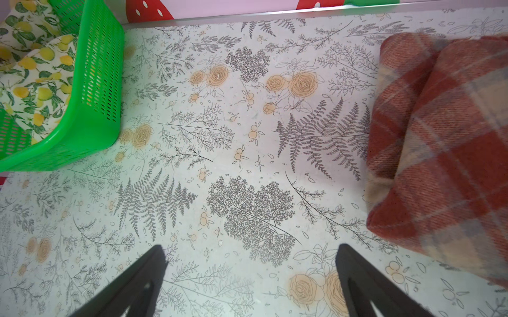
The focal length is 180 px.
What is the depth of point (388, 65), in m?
0.204
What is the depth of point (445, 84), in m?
0.167
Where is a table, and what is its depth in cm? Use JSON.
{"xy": [247, 153], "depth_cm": 25.5}
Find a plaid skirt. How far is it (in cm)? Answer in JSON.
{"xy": [445, 136], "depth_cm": 15.7}
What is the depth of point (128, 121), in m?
0.349
